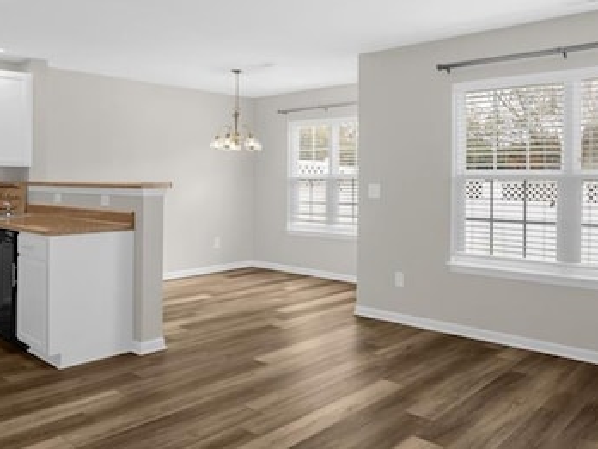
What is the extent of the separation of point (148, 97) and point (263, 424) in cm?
493

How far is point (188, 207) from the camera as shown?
7179 mm

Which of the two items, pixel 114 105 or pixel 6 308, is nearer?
pixel 6 308

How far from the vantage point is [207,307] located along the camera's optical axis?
5501 mm

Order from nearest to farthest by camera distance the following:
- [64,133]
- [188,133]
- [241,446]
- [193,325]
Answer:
[241,446], [193,325], [64,133], [188,133]

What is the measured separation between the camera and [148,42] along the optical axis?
15.7 ft

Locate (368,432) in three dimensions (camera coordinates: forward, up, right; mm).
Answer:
(2828, -1038, 354)

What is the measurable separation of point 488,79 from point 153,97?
4223 mm

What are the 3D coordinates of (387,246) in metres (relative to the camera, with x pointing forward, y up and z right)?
(5.01, -0.20, 0.81)

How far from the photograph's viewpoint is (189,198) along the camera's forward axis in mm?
7202

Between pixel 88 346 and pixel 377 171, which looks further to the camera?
pixel 377 171

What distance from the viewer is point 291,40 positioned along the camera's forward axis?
4.63 metres

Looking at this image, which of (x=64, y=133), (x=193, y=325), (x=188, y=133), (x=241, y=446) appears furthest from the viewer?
(x=188, y=133)

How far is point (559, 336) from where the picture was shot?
4014mm

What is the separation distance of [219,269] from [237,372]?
3.97m

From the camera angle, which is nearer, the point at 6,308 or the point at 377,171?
the point at 6,308

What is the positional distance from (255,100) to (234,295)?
124 inches

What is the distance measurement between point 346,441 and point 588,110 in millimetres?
2850

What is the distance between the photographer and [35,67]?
5460 millimetres

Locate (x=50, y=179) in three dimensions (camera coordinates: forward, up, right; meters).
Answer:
(5.89, 0.49, -2.62)

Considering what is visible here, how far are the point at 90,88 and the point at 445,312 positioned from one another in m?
4.56

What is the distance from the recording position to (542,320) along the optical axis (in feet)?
13.4

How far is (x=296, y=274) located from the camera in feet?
24.1
